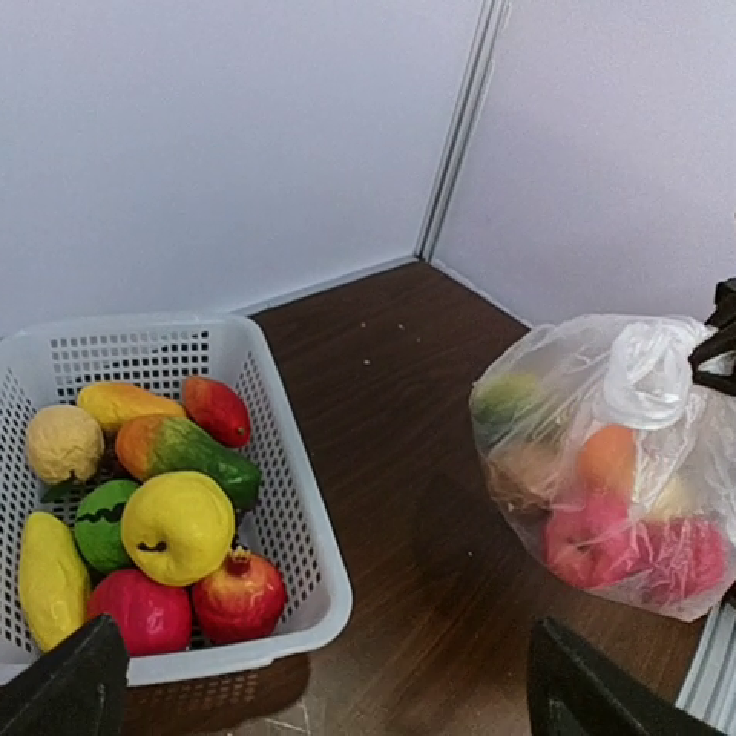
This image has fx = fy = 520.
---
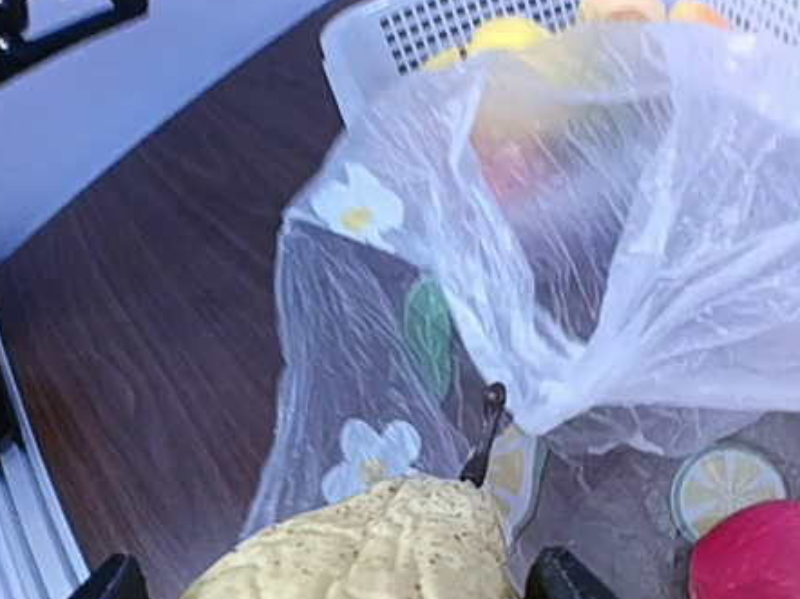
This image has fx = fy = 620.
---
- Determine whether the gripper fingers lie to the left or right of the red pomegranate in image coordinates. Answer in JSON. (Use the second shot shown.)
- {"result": "left"}
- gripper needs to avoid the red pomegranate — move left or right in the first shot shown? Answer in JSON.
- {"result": "right"}
